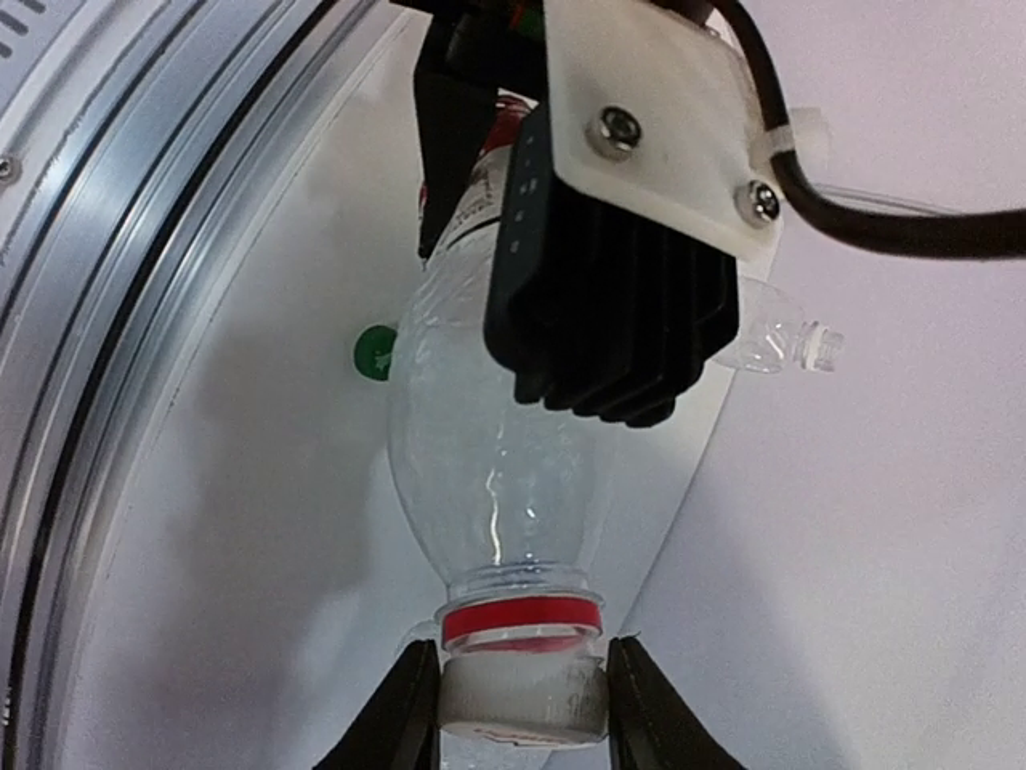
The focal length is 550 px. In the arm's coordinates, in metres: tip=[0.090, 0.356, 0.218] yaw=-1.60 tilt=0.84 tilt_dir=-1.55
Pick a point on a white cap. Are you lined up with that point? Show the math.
White cap: pixel (525, 698)
Spot straight below the gripper: (522, 665)
Gap right in the picture ≈ -0.008 m
Gap up in the picture ≈ 0.006 m, after correcting for the viewing angle (in raw pixels, the point is below the landing spot)
Picture right, in the arm's axes = (cos(yaw), sin(yaw)) = (cos(-1.60), sin(-1.60)) = (-0.029, -1.000)
Picture up, in the arm's axes = (-sin(yaw), cos(yaw)) = (1.000, -0.029)
Move = gap right · picture right + gap up · picture up = -0.008 · (-0.029, -1.000) + 0.006 · (1.000, -0.029) = (0.006, 0.008) m
Goal = tip + move = (0.090, 0.356) + (0.006, 0.008) = (0.096, 0.364) m
Length of the move = √(0.006² + 0.008²) = 0.010 m
Lined up (within 0.02 m)? 0.010 < 0.02, so yes
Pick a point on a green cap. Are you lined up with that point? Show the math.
Green cap: pixel (372, 353)
Spot straight below the gripper: (522, 665)
Gap right in the picture ≈ 0.104 m, after correcting for the viewing angle (in raw pixels, the point is left of the landing spot)
Gap up in the picture ≈ -0.011 m, after correcting for the viewing angle (in raw pixels, the point is above the landing spot)
Picture right, in the arm's axes = (cos(yaw), sin(yaw)) = (cos(-1.60), sin(-1.60)) = (-0.029, -1.000)
Picture up, in the arm's axes = (-sin(yaw), cos(yaw)) = (1.000, -0.029)
Move = gap right · picture right + gap up · picture up = 0.104 · (-0.029, -1.000) + (-0.011) · (1.000, -0.029) = (-0.014, -0.104) m
Goal = tip + move = (0.090, 0.356) + (-0.014, -0.104) = (0.076, 0.252) m
Length of the move = √((-0.014)² + (-0.104)²) = 0.105 m
Lined up (within 0.02 m)? 0.105 ≥ 0.02, so no
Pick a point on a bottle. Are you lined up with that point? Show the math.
Bottle: pixel (775, 340)
Spot straight below the gripper: (522, 665)
Gap right in the picture ≈ 0.292 m
Gap up in the picture ≈ -0.018 m, after correcting for the viewing angle (in raw pixels, the point is above the landing spot)
Picture right, in the arm's axes = (cos(yaw), sin(yaw)) = (cos(-1.60), sin(-1.60)) = (-0.029, -1.000)
Picture up, in the arm's axes = (-sin(yaw), cos(yaw)) = (1.000, -0.029)
Move = gap right · picture right + gap up · picture up = 0.292 · (-0.029, -1.000) + (-0.018) · (1.000, -0.029) = (-0.026, -0.291) m
Goal = tip + move = (0.090, 0.356) + (-0.026, -0.291) = (0.064, 0.065) m
Length of the move = √((-0.026)² + (-0.291)²) = 0.292 m
Lined up (within 0.02 m)? 0.292 ≥ 0.02, so no
